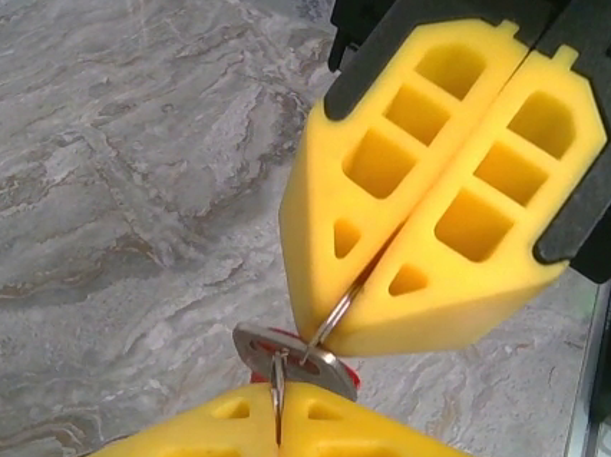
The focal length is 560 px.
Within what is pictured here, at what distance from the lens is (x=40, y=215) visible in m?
0.466

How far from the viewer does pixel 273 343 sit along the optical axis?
0.102m

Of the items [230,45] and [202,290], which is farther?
[230,45]

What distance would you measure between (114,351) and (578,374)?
1.145 feet

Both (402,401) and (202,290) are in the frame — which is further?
(202,290)

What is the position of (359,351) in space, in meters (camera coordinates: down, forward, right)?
(0.022, 0.103, 0.010)

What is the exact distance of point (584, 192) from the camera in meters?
0.097

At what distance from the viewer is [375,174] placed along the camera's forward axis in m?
0.105

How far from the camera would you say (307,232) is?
0.097 m

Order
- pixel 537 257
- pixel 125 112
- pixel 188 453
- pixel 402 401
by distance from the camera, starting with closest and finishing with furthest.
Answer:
1. pixel 188 453
2. pixel 537 257
3. pixel 402 401
4. pixel 125 112

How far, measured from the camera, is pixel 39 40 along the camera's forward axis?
619 mm

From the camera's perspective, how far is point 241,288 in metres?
0.449

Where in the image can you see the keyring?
(330, 318)

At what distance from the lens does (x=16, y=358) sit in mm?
388

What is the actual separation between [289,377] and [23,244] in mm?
411

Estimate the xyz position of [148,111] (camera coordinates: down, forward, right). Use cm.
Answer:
(-12.1, 56.7, -16.2)

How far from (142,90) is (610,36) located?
0.545 m

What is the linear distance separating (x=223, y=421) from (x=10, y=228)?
0.447 meters
